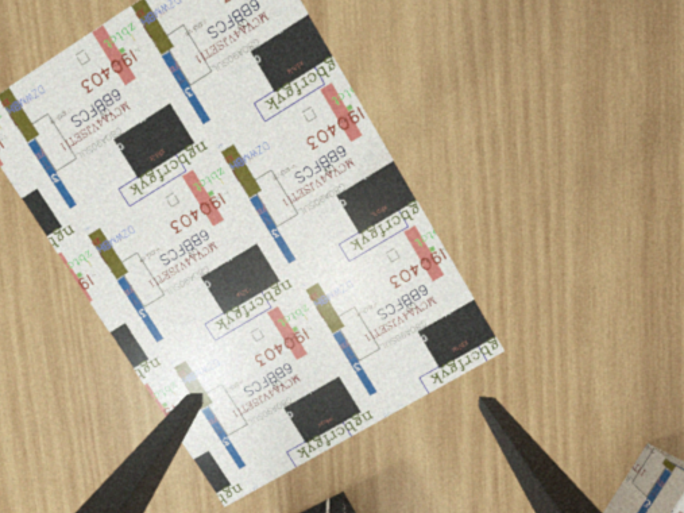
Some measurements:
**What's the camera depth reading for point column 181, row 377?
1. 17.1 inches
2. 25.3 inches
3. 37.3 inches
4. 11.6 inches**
4

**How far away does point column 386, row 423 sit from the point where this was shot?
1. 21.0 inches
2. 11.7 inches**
2

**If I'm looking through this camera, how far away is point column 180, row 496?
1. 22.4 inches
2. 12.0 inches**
2

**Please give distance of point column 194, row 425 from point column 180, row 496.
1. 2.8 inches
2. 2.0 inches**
2

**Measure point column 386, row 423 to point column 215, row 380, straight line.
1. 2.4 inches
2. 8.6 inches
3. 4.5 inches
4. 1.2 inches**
3

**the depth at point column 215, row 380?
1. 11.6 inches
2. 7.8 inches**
1

